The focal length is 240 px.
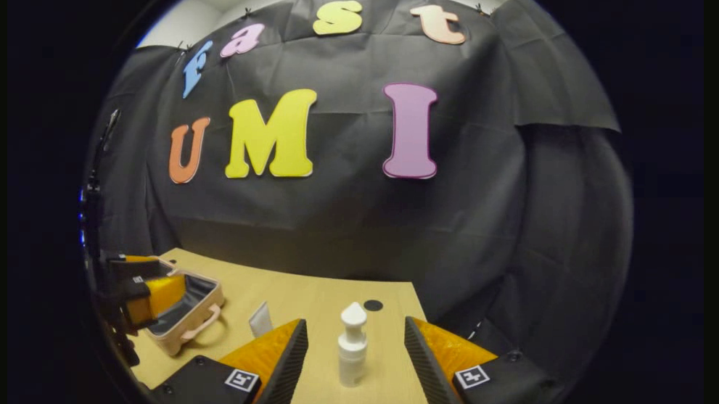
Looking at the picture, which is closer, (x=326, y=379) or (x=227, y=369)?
(x=227, y=369)

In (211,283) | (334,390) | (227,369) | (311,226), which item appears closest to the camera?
(227,369)

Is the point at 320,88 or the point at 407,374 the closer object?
the point at 407,374

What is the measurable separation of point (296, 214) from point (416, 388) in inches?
25.69

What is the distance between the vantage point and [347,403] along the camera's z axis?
277 millimetres

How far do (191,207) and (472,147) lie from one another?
1.097 metres

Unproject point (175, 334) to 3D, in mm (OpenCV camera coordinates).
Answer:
(-423, 317, 334)

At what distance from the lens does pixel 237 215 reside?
78.6 cm

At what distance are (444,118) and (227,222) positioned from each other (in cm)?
85.4

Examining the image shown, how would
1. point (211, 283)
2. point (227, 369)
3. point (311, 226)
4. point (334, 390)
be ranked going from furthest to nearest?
point (311, 226) > point (211, 283) > point (334, 390) > point (227, 369)

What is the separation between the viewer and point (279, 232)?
776 millimetres

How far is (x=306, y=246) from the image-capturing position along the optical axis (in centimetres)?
77.6

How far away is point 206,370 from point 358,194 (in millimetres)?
687

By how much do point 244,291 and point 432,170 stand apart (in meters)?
0.739

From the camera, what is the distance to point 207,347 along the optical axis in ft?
1.209

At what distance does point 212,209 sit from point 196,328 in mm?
532

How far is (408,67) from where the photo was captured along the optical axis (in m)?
0.675

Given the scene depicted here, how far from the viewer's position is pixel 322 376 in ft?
1.144

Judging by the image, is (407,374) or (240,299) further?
(240,299)

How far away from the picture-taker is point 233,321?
0.494 meters

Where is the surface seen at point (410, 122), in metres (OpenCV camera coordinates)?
(0.156, -0.285, 0.693)

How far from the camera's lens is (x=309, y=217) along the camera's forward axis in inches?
29.62

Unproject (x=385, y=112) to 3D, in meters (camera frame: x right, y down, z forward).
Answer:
(0.082, -0.319, 0.696)
